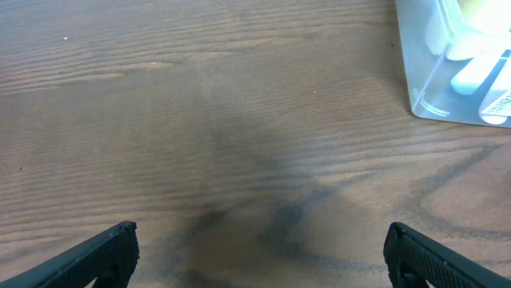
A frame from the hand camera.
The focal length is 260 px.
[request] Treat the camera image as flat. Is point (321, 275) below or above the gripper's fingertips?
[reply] In the camera image, point (321, 275) is below the gripper's fingertips.
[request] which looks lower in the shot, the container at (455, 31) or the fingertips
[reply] The fingertips are lower in the shot.
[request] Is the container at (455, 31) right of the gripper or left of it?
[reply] Looks like right.
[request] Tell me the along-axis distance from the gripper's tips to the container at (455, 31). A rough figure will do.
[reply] About 4 in.
